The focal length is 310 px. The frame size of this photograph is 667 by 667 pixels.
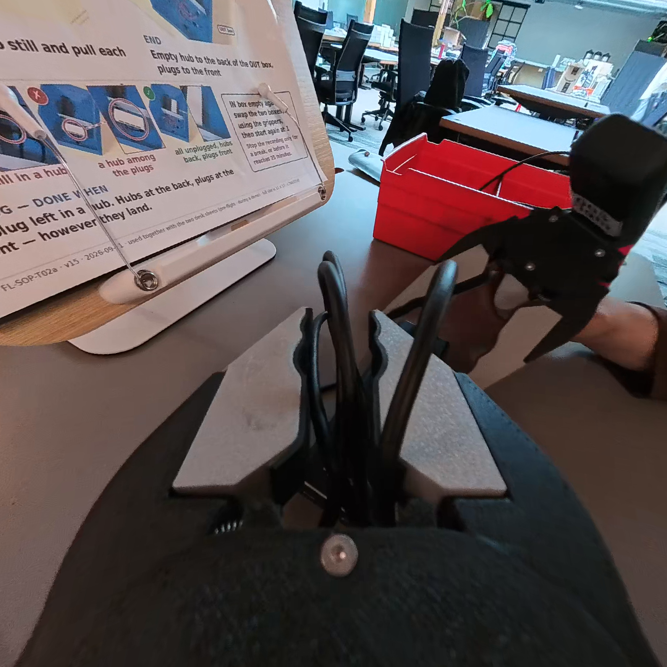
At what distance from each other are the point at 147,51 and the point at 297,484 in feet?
0.831

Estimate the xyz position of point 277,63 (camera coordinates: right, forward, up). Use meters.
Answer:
(-0.048, 0.272, 0.232)

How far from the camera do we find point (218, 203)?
22.3 cm

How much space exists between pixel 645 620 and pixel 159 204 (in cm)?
37.4

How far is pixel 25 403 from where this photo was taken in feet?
0.683

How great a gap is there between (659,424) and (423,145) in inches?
19.03

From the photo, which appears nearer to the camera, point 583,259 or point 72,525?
point 72,525

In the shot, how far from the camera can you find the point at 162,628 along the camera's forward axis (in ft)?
0.138

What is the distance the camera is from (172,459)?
69mm

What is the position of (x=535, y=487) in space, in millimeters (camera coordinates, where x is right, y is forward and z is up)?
(42, 62, -32)

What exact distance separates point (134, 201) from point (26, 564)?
0.633ft

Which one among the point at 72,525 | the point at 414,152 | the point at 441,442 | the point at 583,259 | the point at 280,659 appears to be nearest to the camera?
the point at 280,659

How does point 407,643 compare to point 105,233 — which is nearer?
point 407,643

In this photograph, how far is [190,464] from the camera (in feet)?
0.224

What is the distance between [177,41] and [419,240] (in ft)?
1.003

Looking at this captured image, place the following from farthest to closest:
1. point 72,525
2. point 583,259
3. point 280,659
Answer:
point 583,259, point 72,525, point 280,659

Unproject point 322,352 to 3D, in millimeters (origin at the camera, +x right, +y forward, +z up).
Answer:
(-9, 278, -17)

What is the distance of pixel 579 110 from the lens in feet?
6.617

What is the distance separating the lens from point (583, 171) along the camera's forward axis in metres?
0.163

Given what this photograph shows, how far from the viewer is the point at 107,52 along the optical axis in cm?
17.3

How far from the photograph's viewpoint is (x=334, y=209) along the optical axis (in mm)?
496

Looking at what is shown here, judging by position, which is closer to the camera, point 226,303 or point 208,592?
point 208,592

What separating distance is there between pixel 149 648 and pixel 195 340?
0.247 meters
